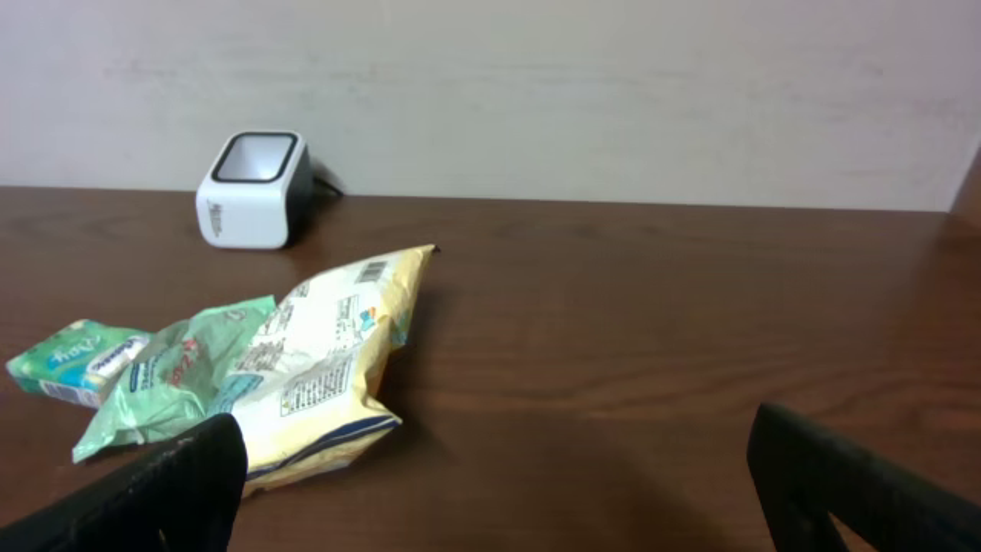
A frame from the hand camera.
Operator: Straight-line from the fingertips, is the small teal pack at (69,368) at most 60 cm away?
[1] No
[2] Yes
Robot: 2
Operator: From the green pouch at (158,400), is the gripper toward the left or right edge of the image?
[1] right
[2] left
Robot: 1
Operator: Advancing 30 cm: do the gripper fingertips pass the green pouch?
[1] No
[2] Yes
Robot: 2
